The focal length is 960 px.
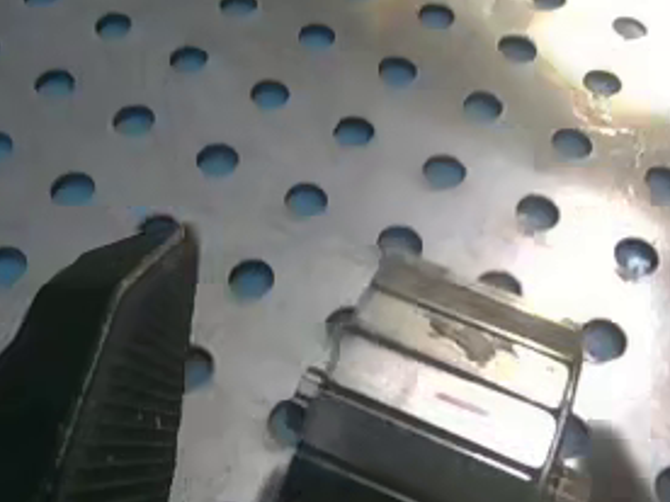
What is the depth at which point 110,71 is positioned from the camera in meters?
0.149

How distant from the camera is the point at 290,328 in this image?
0.127m

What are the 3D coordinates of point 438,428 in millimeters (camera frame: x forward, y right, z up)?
(94, 10, -17)

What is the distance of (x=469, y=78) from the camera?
15.3 cm

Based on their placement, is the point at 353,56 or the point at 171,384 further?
the point at 353,56

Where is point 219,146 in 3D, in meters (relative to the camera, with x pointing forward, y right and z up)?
(0.143, -0.017, 0.016)

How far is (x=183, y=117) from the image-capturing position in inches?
5.70

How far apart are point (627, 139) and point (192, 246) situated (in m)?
0.074

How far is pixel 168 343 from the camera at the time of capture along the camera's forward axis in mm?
101

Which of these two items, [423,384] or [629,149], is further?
[629,149]

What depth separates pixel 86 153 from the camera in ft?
0.459

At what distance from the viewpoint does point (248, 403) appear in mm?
121

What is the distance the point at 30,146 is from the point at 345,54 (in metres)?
0.052

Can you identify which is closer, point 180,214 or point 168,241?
point 168,241

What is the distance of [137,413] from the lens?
0.087m

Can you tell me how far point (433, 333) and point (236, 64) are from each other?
0.069 m
